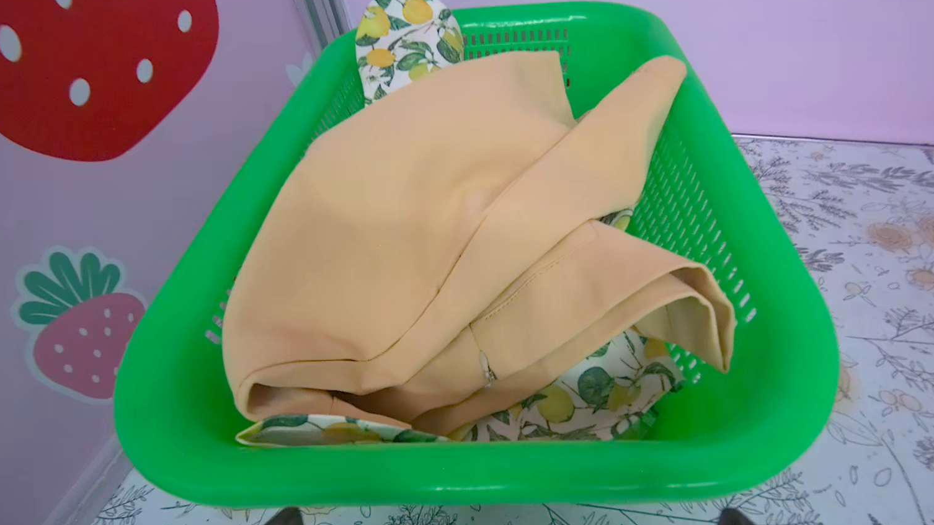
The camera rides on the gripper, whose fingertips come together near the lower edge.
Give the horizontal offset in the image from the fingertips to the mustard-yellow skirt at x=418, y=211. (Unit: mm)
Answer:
Left 53 millimetres.
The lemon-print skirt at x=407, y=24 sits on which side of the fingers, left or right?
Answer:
Left.
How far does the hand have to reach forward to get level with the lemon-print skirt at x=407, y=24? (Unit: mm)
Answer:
301 millimetres.
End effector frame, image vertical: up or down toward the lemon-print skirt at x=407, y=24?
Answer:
Up.
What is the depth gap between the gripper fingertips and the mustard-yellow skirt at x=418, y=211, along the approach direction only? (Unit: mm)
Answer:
159 millimetres.
